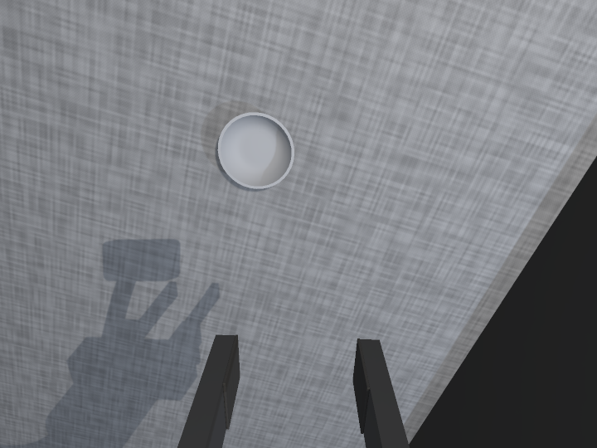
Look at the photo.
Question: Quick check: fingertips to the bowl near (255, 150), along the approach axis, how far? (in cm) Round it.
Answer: Still 31 centimeters.

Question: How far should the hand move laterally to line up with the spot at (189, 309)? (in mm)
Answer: 156 millimeters left to line up with the spot at (189, 309).

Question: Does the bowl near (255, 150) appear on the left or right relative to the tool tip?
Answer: Left!

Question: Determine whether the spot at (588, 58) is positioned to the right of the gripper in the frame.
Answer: Yes

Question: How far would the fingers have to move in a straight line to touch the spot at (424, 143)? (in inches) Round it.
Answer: 13 inches from the fingertips.

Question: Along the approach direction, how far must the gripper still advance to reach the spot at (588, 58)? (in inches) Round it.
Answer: Still 12 inches.

